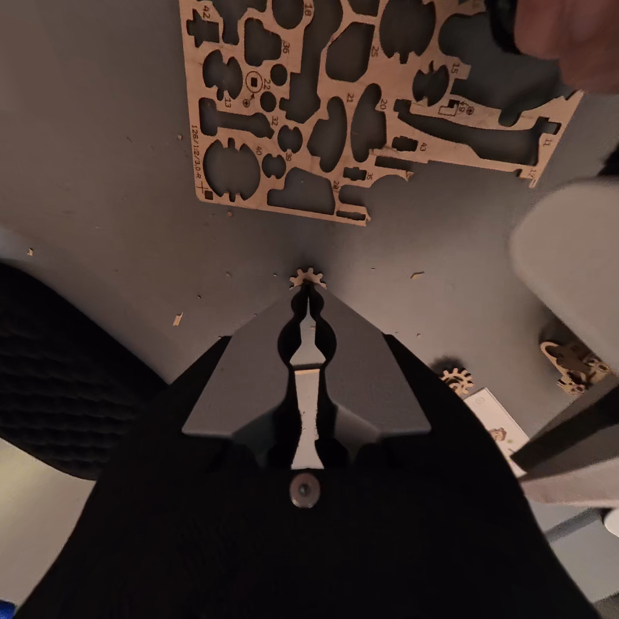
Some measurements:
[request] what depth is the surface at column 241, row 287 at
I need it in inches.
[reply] 7 inches
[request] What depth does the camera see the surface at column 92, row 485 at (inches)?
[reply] 10 inches
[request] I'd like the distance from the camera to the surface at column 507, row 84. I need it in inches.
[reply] 5 inches
